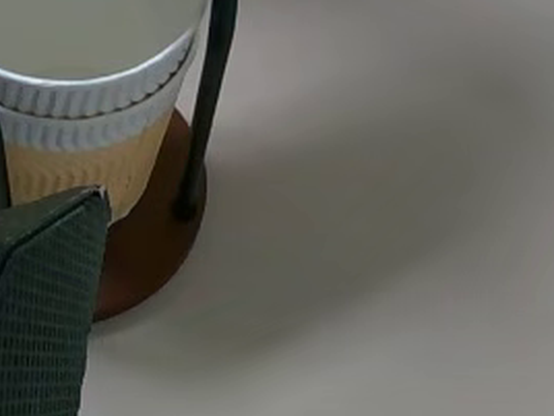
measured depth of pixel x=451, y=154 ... 13.7 in.
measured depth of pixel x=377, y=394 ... 11.6 in.
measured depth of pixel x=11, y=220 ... 3.5 in.
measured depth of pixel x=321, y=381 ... 11.6 in.
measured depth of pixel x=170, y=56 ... 8.2 in.
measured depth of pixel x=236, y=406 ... 11.2 in.
